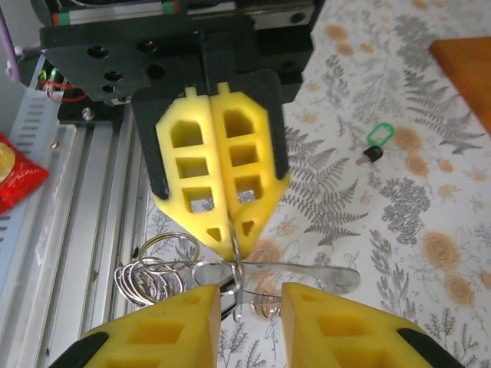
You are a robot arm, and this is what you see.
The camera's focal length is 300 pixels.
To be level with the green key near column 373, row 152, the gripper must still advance 278 millimetres.
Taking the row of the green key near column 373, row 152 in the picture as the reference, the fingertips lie below it.
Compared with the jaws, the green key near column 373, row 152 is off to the right.
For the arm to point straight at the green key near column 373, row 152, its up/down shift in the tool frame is 48 millimetres down.
